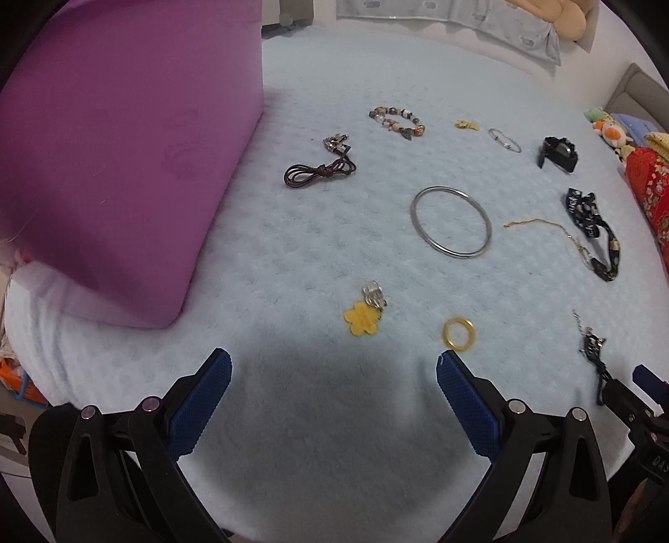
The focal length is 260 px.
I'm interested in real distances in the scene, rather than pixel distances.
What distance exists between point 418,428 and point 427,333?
5.7cm

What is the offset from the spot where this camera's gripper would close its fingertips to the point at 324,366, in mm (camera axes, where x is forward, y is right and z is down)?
(5, -5, 13)

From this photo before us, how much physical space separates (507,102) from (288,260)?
58.8cm

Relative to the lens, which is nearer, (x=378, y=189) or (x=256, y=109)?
(x=378, y=189)

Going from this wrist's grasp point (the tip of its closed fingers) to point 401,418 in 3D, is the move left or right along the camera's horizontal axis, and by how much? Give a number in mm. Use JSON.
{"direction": "right", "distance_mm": 36}

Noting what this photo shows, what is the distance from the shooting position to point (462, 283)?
0.16 m

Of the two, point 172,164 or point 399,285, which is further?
point 399,285

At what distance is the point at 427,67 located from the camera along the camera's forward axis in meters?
0.41

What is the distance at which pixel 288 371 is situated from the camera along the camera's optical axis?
134 mm

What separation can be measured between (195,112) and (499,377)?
25.5 cm

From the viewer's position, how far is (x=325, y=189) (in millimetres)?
197

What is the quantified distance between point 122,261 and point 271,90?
1.196 feet

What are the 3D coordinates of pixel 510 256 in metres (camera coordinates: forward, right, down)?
(0.172, 0.142, -0.019)

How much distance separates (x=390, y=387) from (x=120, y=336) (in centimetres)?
19.1

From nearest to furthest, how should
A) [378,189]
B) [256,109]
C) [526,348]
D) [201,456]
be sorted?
[201,456], [526,348], [378,189], [256,109]

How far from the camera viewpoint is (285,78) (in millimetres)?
338

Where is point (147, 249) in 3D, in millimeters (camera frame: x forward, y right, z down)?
(106, -96, -15)

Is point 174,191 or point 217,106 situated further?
point 217,106

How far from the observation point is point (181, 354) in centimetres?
13.5

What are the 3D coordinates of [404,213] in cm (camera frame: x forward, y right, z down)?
(18.7, 5.3, -5.1)

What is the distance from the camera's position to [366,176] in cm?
20.6

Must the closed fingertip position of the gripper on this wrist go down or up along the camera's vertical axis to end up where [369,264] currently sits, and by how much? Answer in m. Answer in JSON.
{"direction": "up", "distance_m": 0.045}

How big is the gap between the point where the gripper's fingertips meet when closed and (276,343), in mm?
35

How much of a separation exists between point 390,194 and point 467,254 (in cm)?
7.7

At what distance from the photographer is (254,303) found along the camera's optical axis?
152 millimetres

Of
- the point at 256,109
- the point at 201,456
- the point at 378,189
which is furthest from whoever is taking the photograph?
the point at 256,109

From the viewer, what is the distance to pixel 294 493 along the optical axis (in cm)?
10.1
